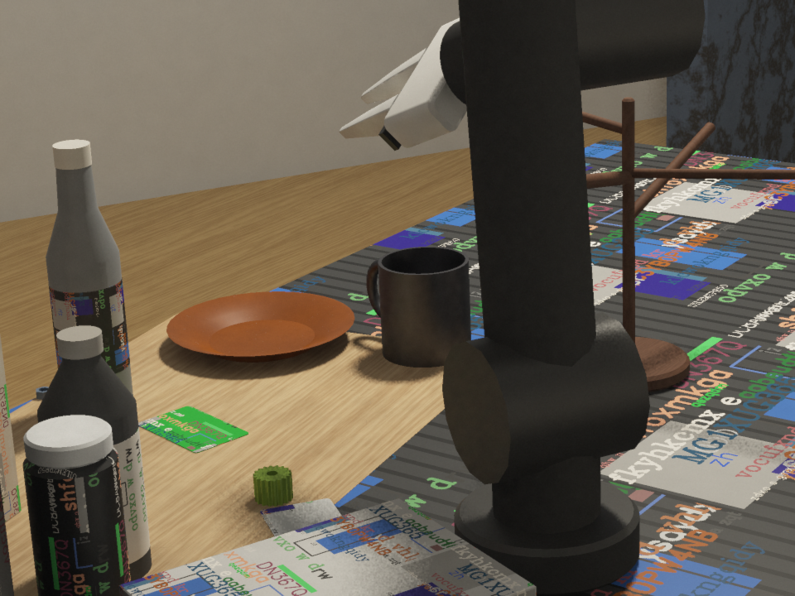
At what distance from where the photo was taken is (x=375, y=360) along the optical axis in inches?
65.63

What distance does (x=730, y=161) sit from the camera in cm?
223.6

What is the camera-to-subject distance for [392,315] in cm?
164.2

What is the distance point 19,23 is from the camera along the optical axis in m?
4.475

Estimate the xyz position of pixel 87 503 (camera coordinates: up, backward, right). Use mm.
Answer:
(-130, -1183, -195)

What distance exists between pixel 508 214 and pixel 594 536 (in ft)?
0.740

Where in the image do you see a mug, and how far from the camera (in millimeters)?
[421,304], 1626 millimeters

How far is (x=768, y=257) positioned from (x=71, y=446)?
0.932 m

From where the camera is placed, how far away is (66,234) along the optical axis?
4.969ft

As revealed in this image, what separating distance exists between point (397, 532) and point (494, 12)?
337mm

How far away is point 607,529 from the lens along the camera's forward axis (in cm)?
125.7

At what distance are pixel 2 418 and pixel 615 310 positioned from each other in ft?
2.086

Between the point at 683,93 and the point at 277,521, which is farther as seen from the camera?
the point at 683,93

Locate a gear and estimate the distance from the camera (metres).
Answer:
[272,486], 1.388 metres

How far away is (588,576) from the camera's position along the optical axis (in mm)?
1240

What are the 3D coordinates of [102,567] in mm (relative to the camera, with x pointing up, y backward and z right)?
(-172, -1200, -189)

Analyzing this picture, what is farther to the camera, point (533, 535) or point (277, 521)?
point (277, 521)

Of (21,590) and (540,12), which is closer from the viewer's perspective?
(540,12)

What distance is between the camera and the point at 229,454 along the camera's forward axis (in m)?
1.487
